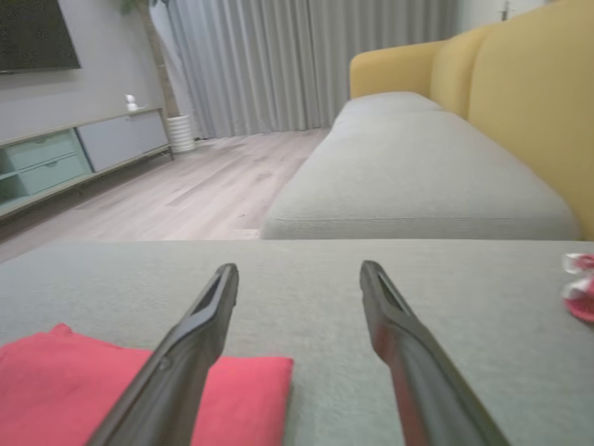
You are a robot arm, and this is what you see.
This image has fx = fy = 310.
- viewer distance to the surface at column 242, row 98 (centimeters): 376.0
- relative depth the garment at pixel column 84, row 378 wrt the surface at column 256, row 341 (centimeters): -4.8
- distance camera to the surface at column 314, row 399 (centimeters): 18.4
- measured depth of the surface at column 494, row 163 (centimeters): 63.1
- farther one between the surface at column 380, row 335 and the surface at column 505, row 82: surface at column 505, row 82
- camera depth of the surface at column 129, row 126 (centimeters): 250.1
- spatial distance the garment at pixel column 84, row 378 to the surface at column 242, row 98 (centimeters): 394.4
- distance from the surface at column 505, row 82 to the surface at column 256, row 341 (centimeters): 108.5
